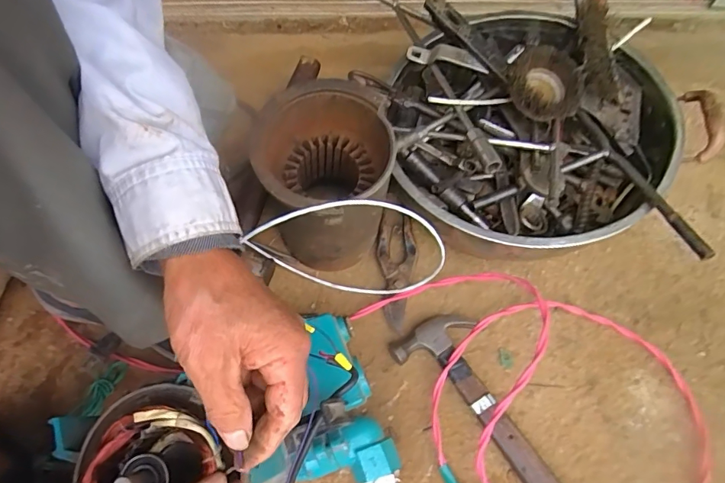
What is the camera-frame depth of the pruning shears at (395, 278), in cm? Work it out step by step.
Edge pixels: (401, 215), (391, 330)
True size across the line of sight ~ 14.3 cm
Apparent size = sqrt((401 - 391)**2 + (330 - 215)**2) = 115 px
Focal length ~ 450 px
Depth = focal length * true size / apparent size = 450 * 14.3 / 115 = 56.0 cm
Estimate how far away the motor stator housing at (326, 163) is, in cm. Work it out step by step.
Edge pixels: (322, 79), (322, 270)
True size across the line of sight ~ 21.4 cm
Apparent size = 270 - 79 = 191 px
Depth = focal length * true size / apparent size = 450 * 21.4 / 191 = 50.4 cm
